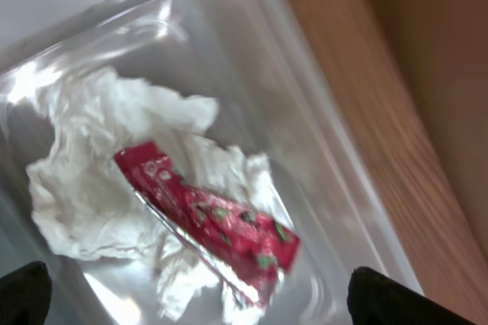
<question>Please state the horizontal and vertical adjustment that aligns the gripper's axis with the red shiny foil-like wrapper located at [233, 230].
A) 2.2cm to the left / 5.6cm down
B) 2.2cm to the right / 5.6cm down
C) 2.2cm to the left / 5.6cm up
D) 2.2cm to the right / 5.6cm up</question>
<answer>B</answer>
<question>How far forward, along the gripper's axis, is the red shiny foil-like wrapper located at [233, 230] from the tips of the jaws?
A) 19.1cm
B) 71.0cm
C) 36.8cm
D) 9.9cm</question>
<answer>D</answer>
